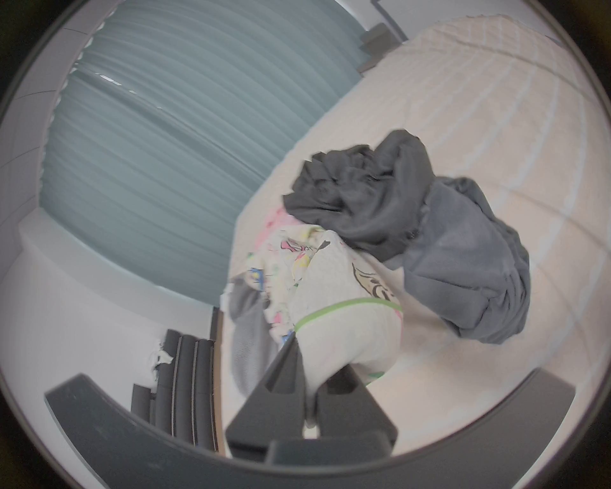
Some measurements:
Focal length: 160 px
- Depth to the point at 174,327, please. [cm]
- About 134.8 cm from the camera.
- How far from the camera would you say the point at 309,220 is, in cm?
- Roughly 29.2 cm from the viewpoint.
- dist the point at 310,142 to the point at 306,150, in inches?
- roughly 3.1 in
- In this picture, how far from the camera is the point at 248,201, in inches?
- Roughly 53.9 in.
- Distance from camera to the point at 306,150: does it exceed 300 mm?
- Yes.
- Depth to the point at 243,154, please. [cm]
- It's roughly 114.4 cm from the lens.
